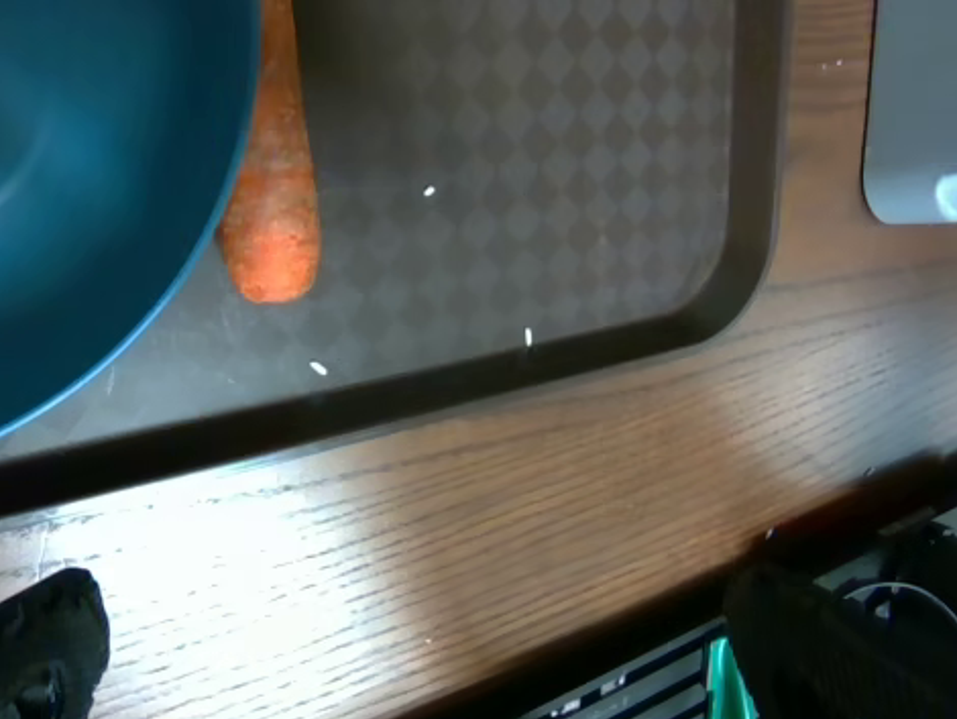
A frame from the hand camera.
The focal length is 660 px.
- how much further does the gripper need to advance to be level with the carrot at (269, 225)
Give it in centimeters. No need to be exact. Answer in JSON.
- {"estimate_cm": 10}
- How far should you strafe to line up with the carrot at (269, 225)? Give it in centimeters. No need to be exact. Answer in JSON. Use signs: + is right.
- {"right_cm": -4}
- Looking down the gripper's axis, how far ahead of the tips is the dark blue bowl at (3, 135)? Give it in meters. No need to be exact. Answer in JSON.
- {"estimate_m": 0.11}
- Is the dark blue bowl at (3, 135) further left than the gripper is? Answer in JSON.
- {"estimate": true}
